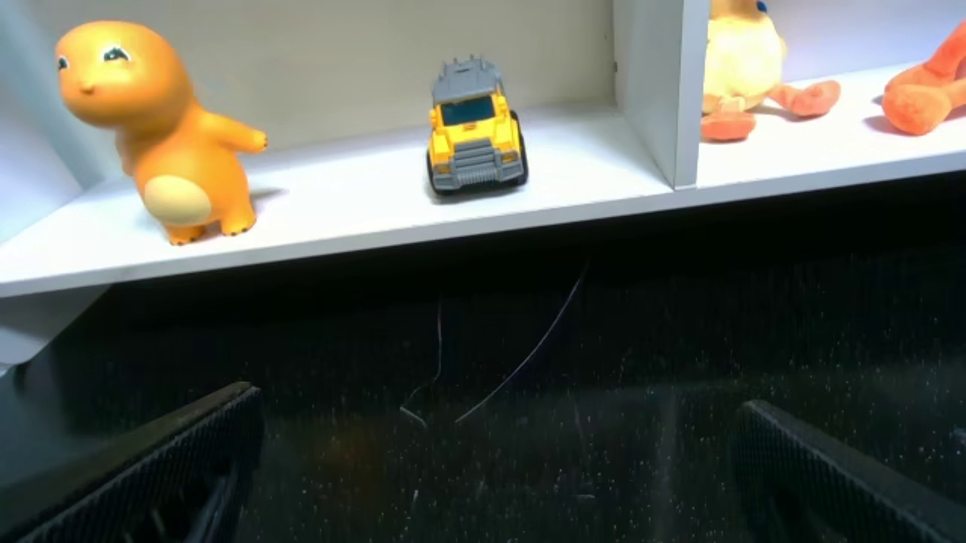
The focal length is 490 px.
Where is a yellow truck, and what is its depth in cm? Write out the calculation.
Position in the image: (476, 128)
Edge pixels: (431, 128), (518, 118)
Size in the image = √((518 − 431)² + (128 − 118)²) = 88 px
Physical size ≈ 5.7 cm
Distance = focal length × physical size ÷ size in the image = 490 × 5.7 ÷ 88 = 31.7 cm
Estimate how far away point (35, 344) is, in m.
0.42
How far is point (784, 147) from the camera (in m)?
0.30
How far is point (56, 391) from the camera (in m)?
0.38
